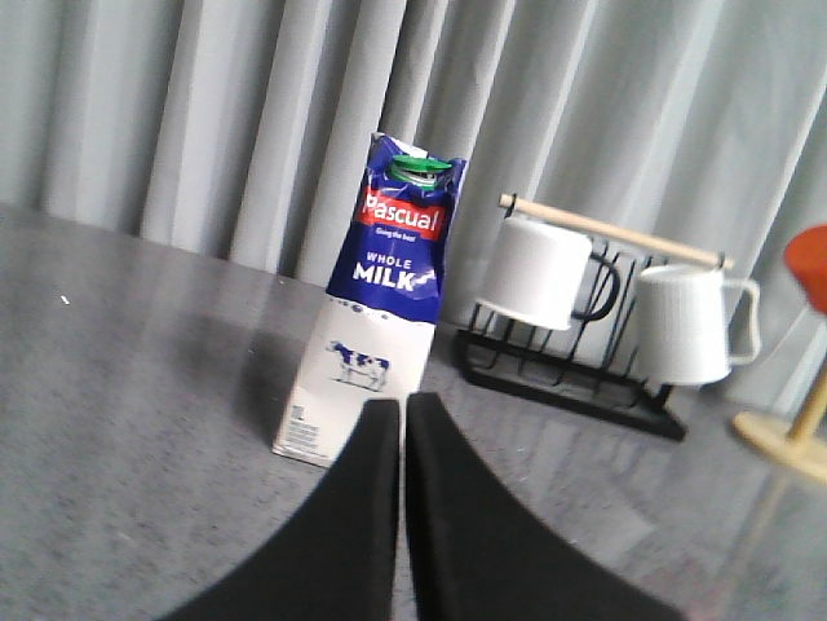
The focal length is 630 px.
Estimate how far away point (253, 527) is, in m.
0.32
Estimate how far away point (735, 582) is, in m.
0.41
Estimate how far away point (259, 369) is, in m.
0.50
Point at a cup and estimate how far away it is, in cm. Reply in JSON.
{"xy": [681, 317], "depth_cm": 59.0}
